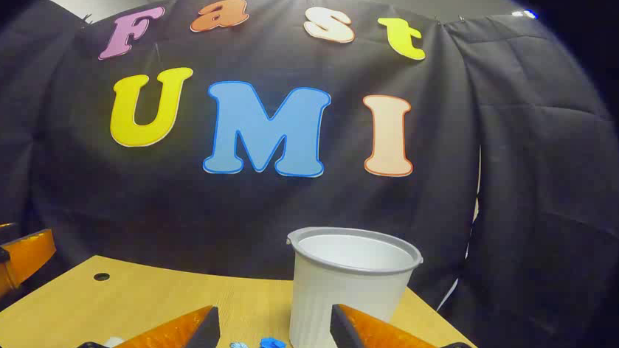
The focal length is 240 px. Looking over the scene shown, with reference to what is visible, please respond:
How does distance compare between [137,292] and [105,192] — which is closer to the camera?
[137,292]

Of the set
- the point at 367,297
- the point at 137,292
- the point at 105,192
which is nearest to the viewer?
the point at 367,297

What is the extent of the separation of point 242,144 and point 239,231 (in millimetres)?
300

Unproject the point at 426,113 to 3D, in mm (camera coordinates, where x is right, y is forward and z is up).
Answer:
(450, 802, 276)

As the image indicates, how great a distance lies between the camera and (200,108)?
66.3 centimetres

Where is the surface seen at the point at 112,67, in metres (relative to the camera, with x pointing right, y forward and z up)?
(-0.734, 0.599, 0.537)

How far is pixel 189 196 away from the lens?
0.642 meters

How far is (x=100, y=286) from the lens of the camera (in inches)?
15.02

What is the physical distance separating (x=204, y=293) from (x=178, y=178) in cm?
39.4

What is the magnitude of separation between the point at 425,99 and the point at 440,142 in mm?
193

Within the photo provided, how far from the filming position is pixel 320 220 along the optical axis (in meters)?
0.707

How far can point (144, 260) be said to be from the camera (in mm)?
591

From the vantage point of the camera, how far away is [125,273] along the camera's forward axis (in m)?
0.490

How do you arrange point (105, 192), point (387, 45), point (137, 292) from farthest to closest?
point (387, 45) → point (105, 192) → point (137, 292)

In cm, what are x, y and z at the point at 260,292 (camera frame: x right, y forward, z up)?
(-12.6, 55.8, -36.4)

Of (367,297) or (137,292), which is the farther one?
(137,292)

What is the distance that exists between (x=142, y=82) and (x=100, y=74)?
255mm

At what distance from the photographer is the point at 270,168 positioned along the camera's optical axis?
69.1 cm

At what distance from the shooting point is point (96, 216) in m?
0.560

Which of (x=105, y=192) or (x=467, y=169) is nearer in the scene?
(x=105, y=192)

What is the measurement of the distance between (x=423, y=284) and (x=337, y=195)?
1.832 feet

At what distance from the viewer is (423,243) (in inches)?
30.40

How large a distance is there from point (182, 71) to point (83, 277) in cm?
83.1
